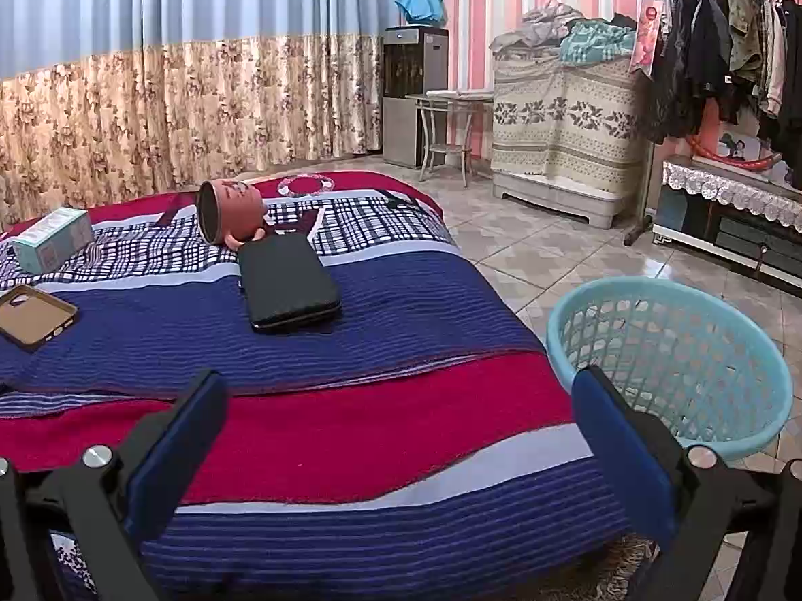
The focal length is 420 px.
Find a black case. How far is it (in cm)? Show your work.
Position in the image: (288, 286)
Endpoints: (243, 291), (327, 270)
Size in the image = √((327 − 243)² + (291 − 270)²) = 87 px
True size ≈ 8.1 cm
Depth = focal length × true size ÷ size in the image = 420 × 8.1 ÷ 87 = 39.1 cm
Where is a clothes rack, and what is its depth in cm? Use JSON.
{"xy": [643, 224], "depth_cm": 190.6}
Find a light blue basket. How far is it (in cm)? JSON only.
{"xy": [689, 359], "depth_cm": 38.2}
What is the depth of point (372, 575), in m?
0.155
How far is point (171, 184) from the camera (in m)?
2.356
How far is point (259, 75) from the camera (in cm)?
251.4
